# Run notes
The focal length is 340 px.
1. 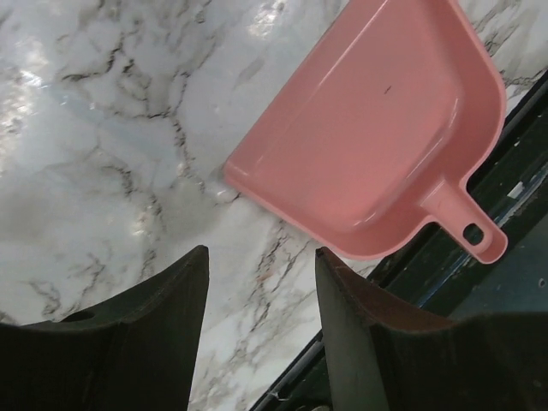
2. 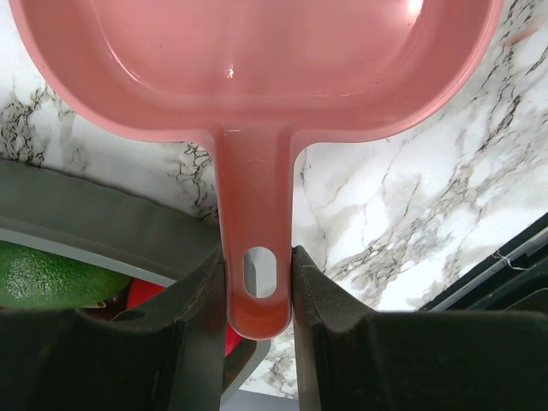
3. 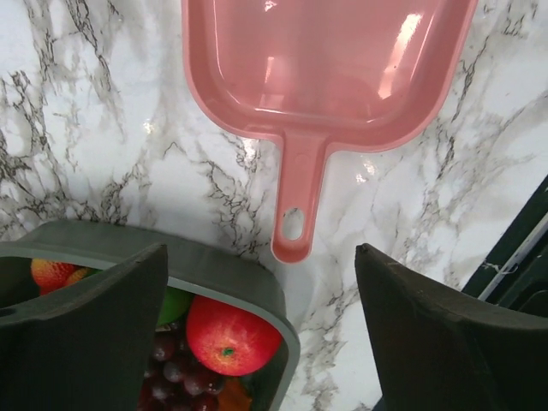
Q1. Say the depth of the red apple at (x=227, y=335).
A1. 23.5 cm

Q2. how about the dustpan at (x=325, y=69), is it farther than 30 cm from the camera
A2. no

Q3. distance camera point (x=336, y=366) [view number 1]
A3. 9.4 cm

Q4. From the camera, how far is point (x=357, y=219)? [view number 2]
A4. 21.1 cm

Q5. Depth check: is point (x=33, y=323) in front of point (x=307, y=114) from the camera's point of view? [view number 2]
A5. yes

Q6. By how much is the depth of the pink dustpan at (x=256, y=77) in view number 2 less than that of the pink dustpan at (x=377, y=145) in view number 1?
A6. 8.7 cm

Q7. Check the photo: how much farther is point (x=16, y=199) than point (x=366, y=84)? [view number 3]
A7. 7.4 cm

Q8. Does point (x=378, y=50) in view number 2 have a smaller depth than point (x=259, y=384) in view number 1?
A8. yes

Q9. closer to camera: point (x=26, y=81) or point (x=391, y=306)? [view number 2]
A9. point (x=26, y=81)

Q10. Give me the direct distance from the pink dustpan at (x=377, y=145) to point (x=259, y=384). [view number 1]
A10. 23.3 cm

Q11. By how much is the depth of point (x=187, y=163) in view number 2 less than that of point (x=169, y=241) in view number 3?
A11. 7.4 cm

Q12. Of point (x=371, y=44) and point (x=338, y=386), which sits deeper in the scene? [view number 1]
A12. point (x=371, y=44)

